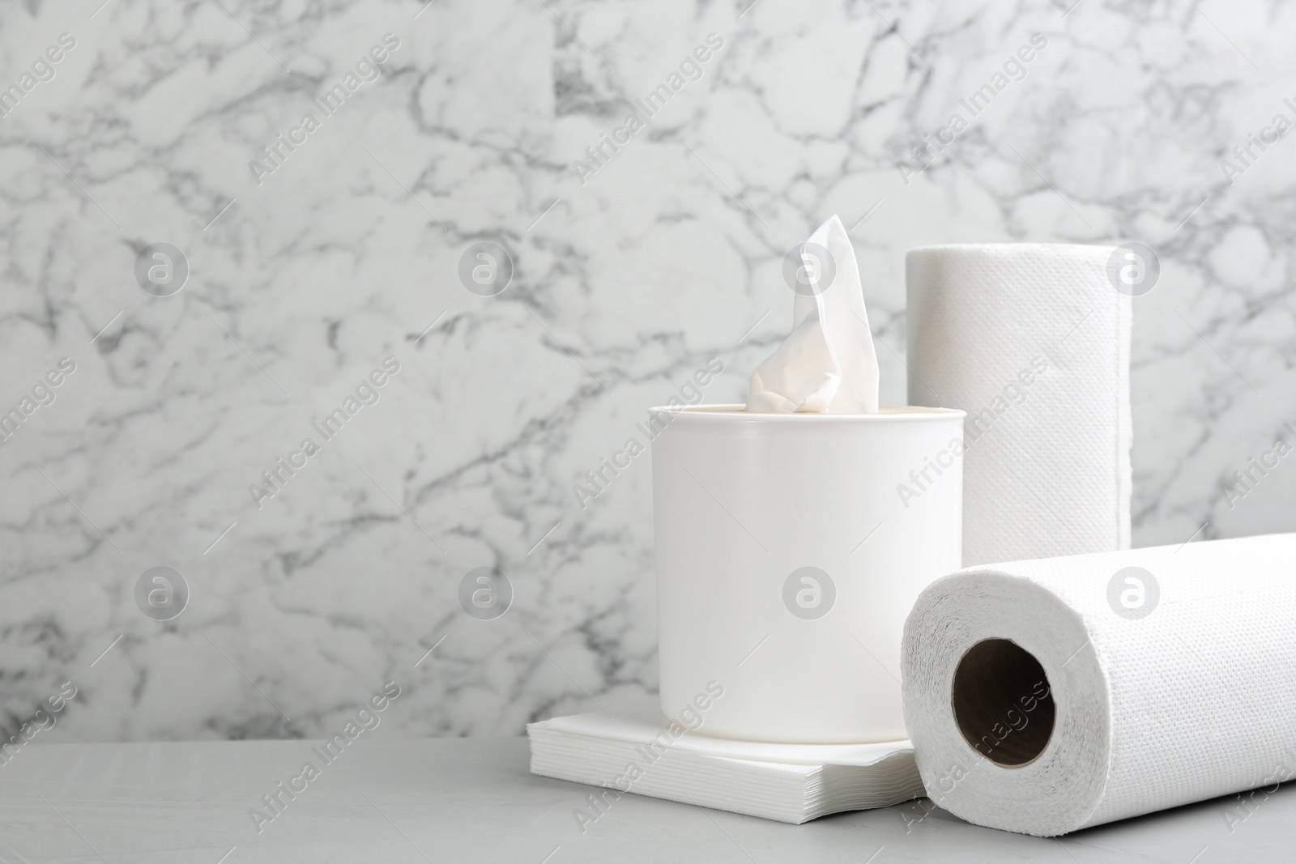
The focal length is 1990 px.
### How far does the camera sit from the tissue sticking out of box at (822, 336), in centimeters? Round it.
about 75 centimeters

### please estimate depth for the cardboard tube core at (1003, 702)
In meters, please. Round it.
about 0.74 meters

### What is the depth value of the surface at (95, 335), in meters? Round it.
about 0.88 meters

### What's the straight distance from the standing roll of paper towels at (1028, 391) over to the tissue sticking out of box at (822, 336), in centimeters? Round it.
about 10 centimeters

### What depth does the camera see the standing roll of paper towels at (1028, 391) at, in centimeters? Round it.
about 79 centimeters

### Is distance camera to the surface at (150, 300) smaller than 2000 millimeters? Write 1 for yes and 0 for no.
1

